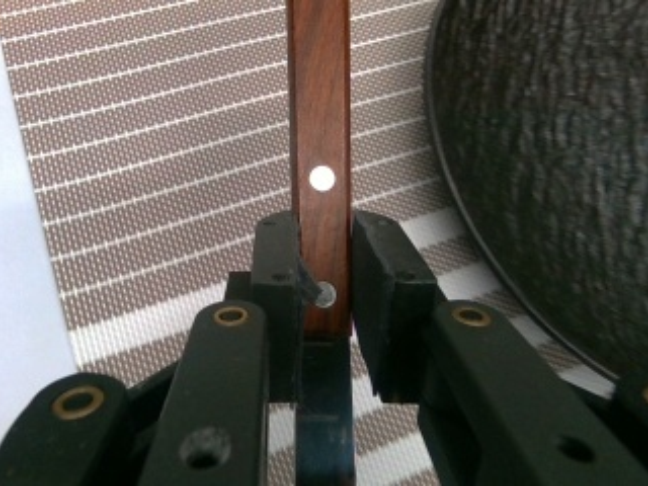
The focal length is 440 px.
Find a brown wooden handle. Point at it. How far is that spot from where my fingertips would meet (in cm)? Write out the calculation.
Where the fingertips would meet: at (318, 251), depth ≈ 11.2 cm
Brown wooden handle: at (318, 21), depth ≈ 9.7 cm
Ahead = object depth - fingertip depth = 9.7 - 11.2 = -1.5 cm
Right of the fingertips ≈ -0.1 cm
Down from the fingertips ≈ -5.1 cm
Total distance = √(ahead² + right² + down²) = √((-1.5)² + (-0.1)² + (-5.1)²) = 5.3 cm
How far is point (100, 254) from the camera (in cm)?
14.8
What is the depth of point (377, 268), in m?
0.08
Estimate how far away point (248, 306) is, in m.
0.07
